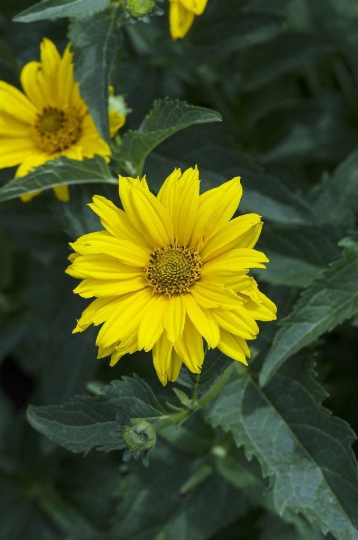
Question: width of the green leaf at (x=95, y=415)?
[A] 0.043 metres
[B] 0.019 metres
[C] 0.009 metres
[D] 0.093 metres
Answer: [B] 0.019 metres

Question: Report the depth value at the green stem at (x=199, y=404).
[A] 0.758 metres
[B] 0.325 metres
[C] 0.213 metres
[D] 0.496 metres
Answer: [B] 0.325 metres

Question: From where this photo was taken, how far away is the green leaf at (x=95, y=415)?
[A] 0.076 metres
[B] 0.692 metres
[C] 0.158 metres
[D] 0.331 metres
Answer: [D] 0.331 metres

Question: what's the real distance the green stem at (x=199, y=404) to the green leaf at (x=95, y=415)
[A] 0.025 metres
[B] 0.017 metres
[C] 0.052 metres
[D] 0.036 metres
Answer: [D] 0.036 metres

